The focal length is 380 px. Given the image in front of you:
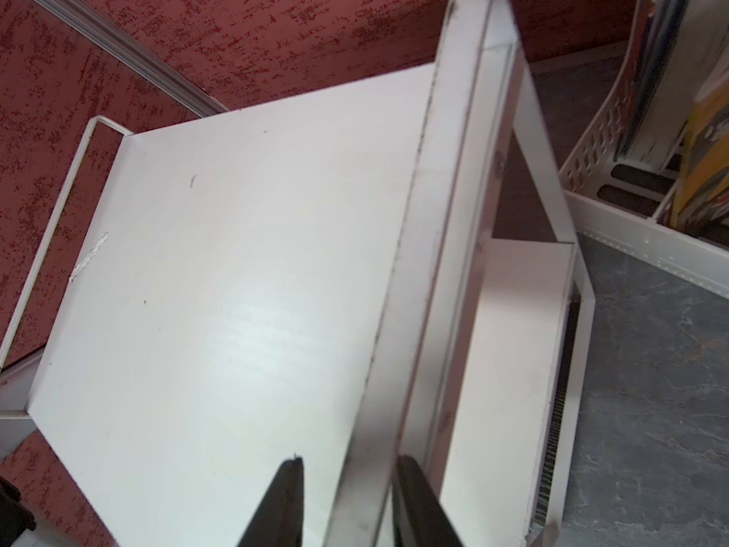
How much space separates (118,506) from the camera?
0.164 m

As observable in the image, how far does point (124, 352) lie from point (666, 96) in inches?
15.91

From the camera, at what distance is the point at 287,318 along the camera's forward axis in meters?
0.138

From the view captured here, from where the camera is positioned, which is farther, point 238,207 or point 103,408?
point 103,408

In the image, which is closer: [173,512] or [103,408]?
[173,512]

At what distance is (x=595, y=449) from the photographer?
36.5 centimetres

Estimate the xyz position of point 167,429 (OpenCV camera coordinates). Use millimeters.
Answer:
(-85, 62, 160)

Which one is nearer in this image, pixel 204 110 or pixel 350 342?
pixel 350 342

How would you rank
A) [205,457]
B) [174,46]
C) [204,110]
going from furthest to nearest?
[204,110]
[174,46]
[205,457]

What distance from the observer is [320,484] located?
0.377 feet

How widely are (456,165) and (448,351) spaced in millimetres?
46

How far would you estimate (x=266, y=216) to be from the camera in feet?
0.527

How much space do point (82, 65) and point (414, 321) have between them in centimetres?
79.2

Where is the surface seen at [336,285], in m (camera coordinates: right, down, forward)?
(-0.010, 0.004, 0.130)

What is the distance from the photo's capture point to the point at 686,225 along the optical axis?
0.325 m

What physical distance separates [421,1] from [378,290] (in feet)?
1.572

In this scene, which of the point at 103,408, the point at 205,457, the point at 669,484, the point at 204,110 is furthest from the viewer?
the point at 204,110

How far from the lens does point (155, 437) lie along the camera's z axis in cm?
16.3

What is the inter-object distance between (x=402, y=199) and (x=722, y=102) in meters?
0.189

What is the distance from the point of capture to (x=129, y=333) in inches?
7.86

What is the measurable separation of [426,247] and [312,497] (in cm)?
7.9

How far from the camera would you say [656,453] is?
34.3 cm

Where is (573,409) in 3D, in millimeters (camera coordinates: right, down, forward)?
(196, 119, 371)
